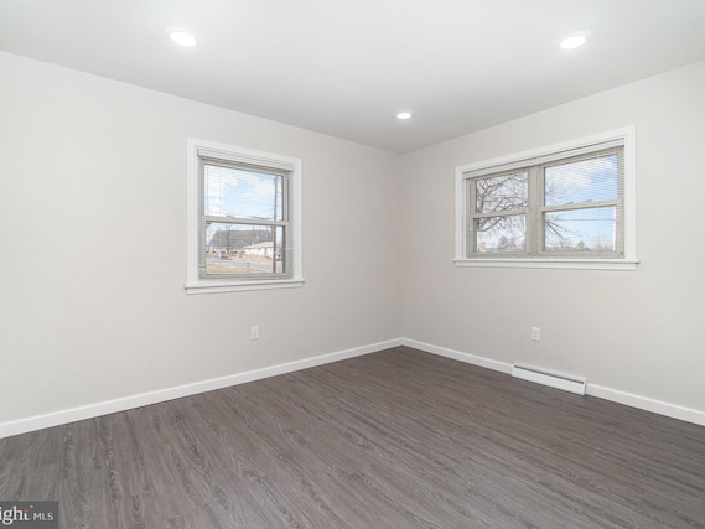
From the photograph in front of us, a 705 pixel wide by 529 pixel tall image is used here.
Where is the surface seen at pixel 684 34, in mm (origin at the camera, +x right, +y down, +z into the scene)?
(2002, -1389, 2101)

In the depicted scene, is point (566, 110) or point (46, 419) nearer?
point (46, 419)

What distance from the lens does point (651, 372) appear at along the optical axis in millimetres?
2649

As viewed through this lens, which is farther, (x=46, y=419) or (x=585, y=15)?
(x=46, y=419)

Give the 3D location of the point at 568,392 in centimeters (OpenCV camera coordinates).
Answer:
(186, 110, 305)

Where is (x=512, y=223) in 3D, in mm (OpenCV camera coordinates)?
(1645, -420, 3662)

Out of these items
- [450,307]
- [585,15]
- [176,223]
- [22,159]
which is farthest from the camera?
[450,307]

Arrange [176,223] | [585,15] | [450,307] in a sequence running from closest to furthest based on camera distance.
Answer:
[585,15], [176,223], [450,307]

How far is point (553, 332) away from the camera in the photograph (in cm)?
324

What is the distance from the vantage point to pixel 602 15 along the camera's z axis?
77.4 inches

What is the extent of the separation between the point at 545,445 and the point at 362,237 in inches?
111

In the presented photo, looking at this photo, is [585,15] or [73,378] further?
[73,378]

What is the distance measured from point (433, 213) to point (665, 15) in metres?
2.63

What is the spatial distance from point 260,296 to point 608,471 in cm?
294

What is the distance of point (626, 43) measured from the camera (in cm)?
222

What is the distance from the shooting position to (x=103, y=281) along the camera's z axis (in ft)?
9.15

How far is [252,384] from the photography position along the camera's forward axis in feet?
11.1

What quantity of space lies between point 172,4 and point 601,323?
368cm

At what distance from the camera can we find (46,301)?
2.59 meters

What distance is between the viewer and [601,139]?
2.88m

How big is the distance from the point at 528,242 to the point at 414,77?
6.24ft

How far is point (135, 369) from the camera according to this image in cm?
291

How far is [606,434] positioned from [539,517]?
1099 mm
